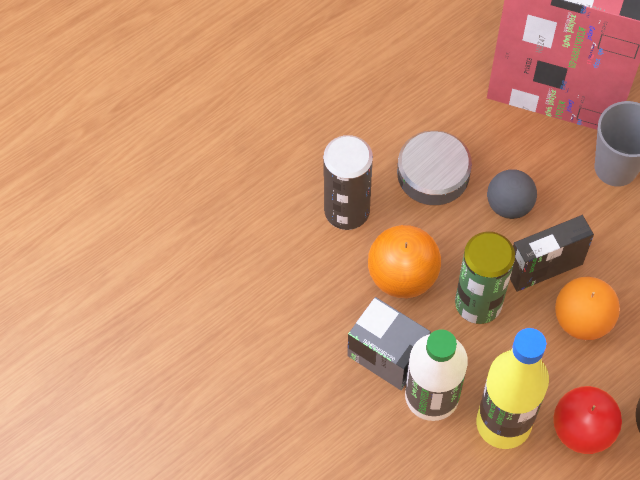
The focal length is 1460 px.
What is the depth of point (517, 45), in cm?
163.9
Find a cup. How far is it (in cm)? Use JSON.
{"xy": [622, 138], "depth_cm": 170.1}
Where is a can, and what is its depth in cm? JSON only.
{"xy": [347, 182], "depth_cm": 157.2}
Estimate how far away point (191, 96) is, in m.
1.761
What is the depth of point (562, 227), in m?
1.591
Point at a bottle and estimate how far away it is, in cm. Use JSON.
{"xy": [435, 375], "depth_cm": 147.7}
